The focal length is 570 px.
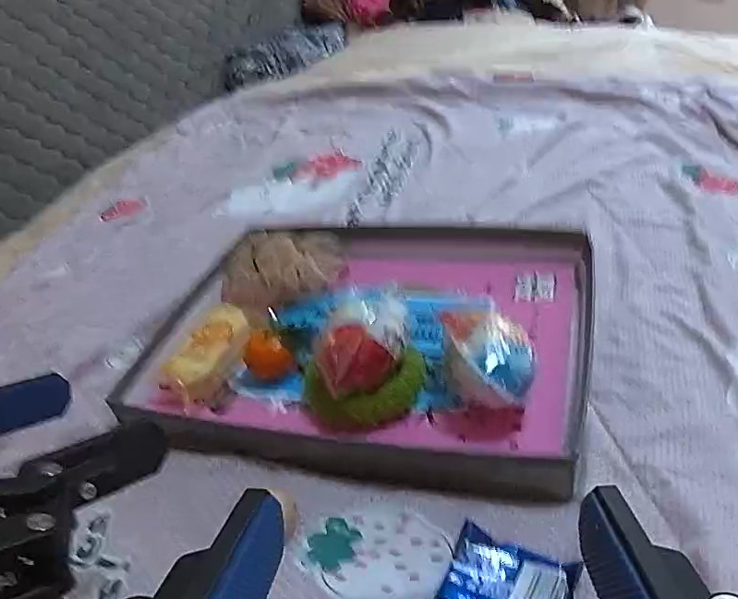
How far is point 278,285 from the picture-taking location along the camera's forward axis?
0.428 meters

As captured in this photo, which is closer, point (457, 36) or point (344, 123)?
point (344, 123)

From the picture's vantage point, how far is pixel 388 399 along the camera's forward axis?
1.049 ft

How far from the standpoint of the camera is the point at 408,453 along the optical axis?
0.905 ft

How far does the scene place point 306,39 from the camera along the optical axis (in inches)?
56.31

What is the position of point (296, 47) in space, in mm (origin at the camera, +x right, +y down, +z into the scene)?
(-199, -646, 1349)

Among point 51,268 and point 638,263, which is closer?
point 638,263

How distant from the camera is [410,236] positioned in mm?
468

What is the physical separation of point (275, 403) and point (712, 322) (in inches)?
11.91

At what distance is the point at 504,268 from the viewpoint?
436 millimetres

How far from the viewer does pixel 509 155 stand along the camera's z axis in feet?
2.013

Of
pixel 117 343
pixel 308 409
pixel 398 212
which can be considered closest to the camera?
pixel 308 409

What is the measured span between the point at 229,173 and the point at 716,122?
2.083 feet

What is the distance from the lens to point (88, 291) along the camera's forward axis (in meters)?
0.538

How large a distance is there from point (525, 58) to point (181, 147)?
71.1 cm

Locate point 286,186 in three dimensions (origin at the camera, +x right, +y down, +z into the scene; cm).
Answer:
(-9.6, -13.0, 64.2)

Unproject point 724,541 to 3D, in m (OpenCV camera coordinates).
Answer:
(0.164, 0.111, 0.209)

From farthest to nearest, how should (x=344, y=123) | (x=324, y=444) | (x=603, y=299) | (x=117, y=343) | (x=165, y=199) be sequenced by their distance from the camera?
(x=344, y=123)
(x=165, y=199)
(x=117, y=343)
(x=603, y=299)
(x=324, y=444)

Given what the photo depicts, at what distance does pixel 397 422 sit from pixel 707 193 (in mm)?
391

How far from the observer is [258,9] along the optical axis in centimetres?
146.0

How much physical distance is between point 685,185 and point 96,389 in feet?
1.852

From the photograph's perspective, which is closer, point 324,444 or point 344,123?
point 324,444

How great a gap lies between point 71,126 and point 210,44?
0.502 meters
